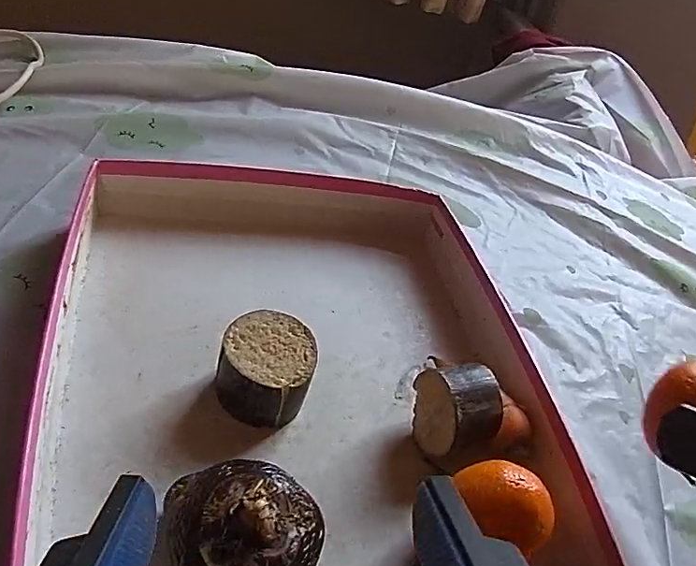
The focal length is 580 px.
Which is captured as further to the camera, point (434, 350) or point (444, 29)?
point (444, 29)

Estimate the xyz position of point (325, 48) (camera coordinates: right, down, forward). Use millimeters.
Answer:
(-43, -547, 1263)

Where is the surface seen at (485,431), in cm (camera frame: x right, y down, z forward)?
(5.2, 5.4, 20.5)

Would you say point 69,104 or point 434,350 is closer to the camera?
point 434,350

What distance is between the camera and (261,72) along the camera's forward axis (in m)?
0.422

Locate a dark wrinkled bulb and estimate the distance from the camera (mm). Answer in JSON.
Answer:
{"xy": [243, 532], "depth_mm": 148}

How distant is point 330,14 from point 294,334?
1.184 meters

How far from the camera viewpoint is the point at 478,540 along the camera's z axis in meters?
0.091

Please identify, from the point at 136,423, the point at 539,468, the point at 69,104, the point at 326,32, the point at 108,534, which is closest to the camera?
the point at 108,534

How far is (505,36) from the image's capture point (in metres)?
0.971

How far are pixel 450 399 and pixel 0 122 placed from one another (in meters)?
0.336

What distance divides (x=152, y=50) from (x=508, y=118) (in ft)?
1.018

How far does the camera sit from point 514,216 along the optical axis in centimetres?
39.0

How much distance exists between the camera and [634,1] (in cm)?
92.1

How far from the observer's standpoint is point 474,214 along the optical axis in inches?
14.84

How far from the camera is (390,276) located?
11.66 inches

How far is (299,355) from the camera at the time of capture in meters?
0.204

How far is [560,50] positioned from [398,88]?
49.3 centimetres
